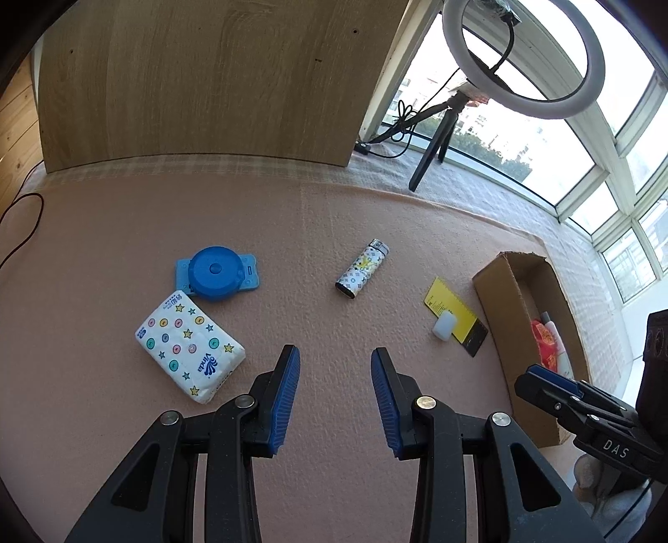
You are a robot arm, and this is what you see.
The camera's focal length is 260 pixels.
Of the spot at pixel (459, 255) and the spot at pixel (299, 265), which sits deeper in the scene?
the spot at pixel (459, 255)
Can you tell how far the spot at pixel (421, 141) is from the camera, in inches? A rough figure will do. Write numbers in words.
nineteen inches
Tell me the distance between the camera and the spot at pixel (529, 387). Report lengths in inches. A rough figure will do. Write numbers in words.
five inches
